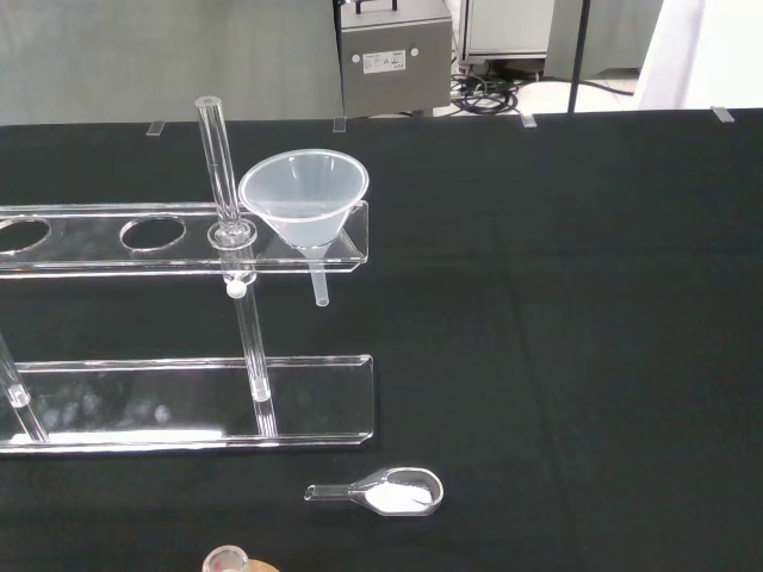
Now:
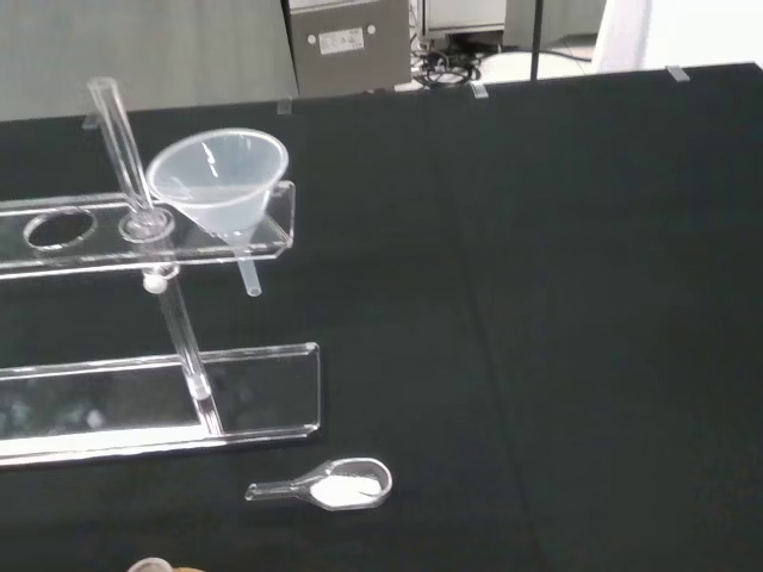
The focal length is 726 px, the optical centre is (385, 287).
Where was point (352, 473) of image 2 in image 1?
[404, 482]
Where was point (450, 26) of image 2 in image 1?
[489, 52]
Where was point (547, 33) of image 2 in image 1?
[587, 65]
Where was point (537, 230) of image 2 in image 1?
[584, 259]
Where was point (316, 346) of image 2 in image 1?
[370, 358]
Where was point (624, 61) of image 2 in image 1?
[666, 98]
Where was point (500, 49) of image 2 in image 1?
[538, 77]
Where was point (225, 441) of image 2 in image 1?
[283, 443]
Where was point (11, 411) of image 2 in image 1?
[82, 401]
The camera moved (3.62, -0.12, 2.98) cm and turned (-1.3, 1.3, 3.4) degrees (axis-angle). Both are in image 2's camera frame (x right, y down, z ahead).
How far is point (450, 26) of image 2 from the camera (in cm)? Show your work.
In image 1: (489, 52)
Lens distortion: small
Corrected for the turn = (489, 52) rotated by (1.3, -1.3, -3.4) degrees = (458, 29)
Parallax in x = 458 - 450 = 8 px, too small to triangulate
Depth ~ 254.1 cm
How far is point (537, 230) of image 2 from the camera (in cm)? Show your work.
In image 1: (584, 259)
Lens distortion: small
Corrected for the turn = (584, 259) rotated by (1.3, -1.3, -3.4) degrees = (564, 231)
Parallax in x = 564 - 537 = 27 px
Pixels from centre = 564 - 385 = 179 px
Depth = (focal length * move right - pixels from centre * move ahead) / parallax = (726 * 3.62 - 179 * 2.98) / 27 = (2628.12 - 533.42) / 27 = 2094.7 / 27 = 77.6 cm
